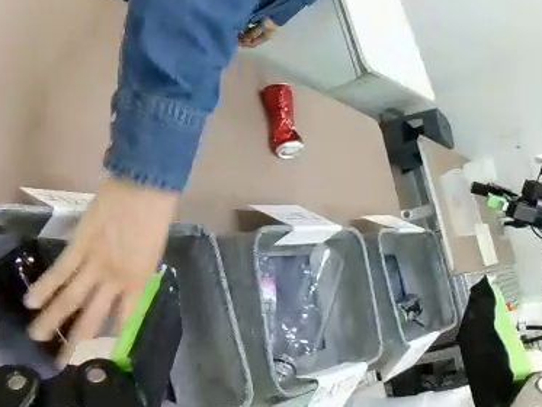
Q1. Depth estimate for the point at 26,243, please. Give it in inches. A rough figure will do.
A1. Estimated at 19 inches.

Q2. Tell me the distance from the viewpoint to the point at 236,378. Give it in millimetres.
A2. The depth is 590 millimetres.

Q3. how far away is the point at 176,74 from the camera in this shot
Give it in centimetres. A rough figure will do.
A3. Maybe 43 centimetres.

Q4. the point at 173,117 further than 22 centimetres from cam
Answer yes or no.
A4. yes

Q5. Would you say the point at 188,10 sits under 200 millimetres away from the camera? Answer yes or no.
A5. no

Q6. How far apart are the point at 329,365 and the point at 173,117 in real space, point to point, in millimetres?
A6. Around 592 millimetres, point to point.

